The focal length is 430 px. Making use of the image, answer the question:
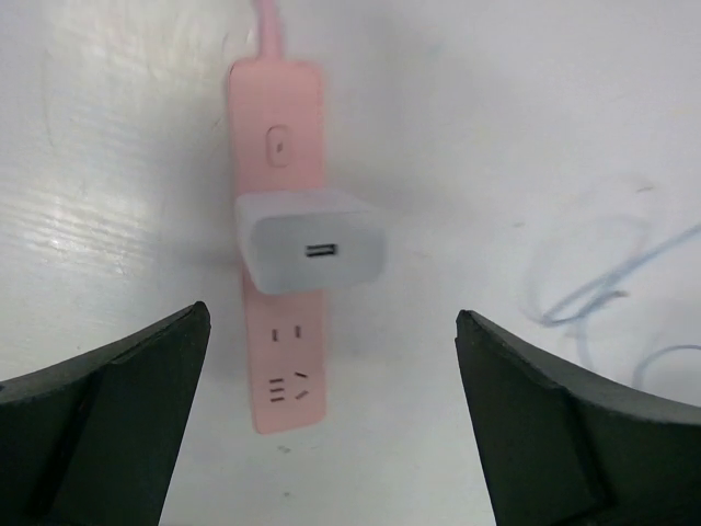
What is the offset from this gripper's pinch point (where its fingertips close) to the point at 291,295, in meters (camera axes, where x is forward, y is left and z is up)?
(0.080, 0.025, 0.002)

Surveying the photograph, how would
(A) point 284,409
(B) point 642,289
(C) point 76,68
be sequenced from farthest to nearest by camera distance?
(B) point 642,289, (A) point 284,409, (C) point 76,68

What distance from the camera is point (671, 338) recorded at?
399mm

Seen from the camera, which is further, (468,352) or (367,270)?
(367,270)

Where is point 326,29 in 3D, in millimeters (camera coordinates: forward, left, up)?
(220, 11, 122)

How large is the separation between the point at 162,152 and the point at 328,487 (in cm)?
25.7

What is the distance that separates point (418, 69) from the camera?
24.2 centimetres

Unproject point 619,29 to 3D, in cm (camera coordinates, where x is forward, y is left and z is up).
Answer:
(27.5, -17.6, 15.4)

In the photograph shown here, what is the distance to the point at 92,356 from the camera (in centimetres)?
9.4

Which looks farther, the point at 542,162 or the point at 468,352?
the point at 542,162

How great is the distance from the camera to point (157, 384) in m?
0.110

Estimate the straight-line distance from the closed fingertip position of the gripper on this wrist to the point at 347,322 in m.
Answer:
0.131

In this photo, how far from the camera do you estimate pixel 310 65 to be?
0.223 m

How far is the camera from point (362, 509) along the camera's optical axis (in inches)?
13.24

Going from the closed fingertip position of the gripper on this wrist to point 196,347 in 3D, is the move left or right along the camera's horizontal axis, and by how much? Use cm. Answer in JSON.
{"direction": "left", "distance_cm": 4.3}

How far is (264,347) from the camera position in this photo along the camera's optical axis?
23.4 cm

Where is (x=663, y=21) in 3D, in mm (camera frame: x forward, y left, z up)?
(284, -210, 163)

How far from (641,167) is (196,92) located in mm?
315

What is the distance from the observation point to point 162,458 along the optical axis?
0.373 feet

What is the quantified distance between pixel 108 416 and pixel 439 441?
0.986 ft

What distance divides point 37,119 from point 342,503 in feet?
1.032

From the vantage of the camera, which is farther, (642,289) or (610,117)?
(642,289)

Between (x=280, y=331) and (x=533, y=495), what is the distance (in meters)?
0.166

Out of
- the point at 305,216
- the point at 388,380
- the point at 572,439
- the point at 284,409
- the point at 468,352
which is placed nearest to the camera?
the point at 572,439

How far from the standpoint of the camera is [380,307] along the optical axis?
0.283 metres

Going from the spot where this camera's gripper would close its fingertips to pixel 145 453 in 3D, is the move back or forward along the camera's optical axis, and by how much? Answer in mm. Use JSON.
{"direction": "back", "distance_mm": 46}

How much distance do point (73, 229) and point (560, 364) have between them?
0.726ft
